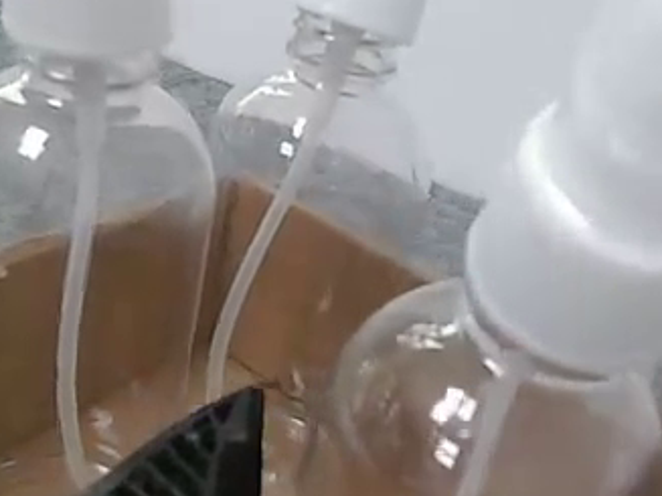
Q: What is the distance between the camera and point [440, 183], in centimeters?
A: Looks like 37.1 cm.
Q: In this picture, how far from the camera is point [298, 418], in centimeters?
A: 22.6 cm, roughly.
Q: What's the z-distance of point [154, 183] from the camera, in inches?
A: Somewhere near 5.4 in.
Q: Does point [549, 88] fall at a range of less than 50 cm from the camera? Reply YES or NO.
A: YES
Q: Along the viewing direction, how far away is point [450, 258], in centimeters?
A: I'd say 32.1 cm.
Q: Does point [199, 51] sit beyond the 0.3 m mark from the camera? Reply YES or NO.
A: YES
